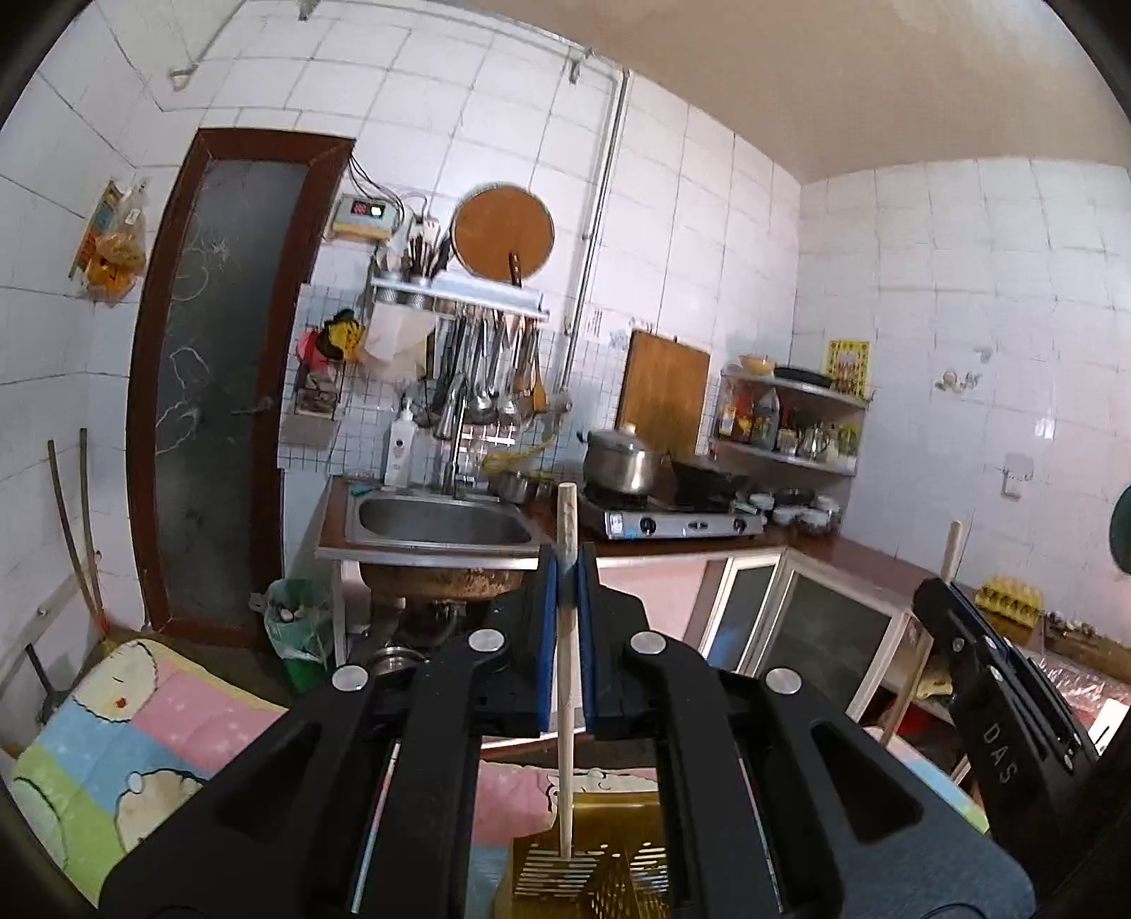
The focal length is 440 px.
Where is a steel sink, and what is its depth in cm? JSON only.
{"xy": [442, 524], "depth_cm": 110.8}
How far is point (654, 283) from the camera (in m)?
1.693
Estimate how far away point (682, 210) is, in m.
1.691
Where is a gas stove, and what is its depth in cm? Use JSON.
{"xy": [679, 522], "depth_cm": 128.8}
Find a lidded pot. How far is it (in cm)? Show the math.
Position in the image: (624, 460)
Opposite edges: (587, 446), (658, 470)
Span in pixels = sqrt((658 - 587)**2 + (470 - 446)**2) = 75 px
Real span ~ 23.2 cm
Depth = focal length * real span / span in pixels = 440 * 23.2 / 75 = 136.1 cm
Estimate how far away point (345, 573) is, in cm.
94.1
